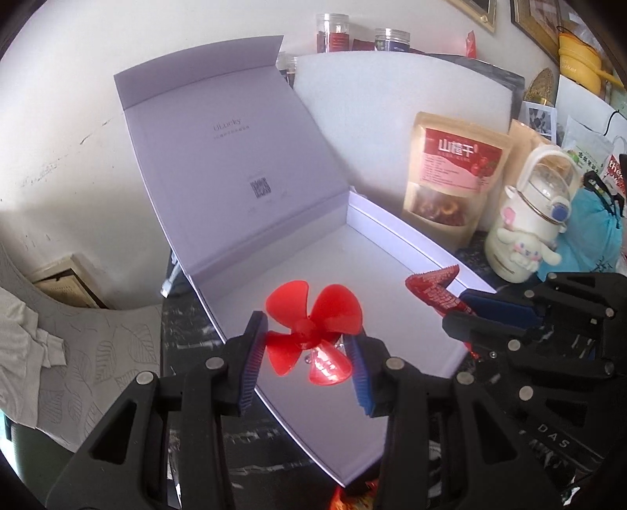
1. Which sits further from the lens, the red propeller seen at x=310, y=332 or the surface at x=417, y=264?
surface at x=417, y=264
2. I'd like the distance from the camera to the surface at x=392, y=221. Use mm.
270
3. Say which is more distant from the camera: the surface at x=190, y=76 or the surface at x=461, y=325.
surface at x=190, y=76
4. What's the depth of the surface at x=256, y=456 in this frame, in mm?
148
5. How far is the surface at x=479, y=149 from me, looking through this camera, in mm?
202
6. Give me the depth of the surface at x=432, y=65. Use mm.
201
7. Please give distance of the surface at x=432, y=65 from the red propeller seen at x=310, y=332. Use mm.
325
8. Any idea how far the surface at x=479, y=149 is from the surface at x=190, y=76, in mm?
358
